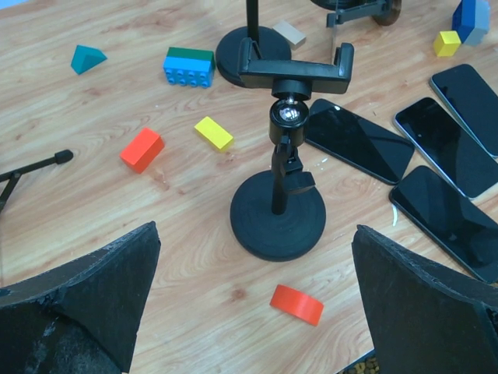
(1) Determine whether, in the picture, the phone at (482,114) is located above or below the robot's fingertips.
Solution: In the picture, the phone at (482,114) is above the robot's fingertips.
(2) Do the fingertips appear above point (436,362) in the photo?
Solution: Yes.
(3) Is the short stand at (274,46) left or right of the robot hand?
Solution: Right, I think.
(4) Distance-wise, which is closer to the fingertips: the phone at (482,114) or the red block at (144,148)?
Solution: The red block is nearer.
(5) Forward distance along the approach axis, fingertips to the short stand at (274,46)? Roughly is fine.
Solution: That'd be 392 millimeters.
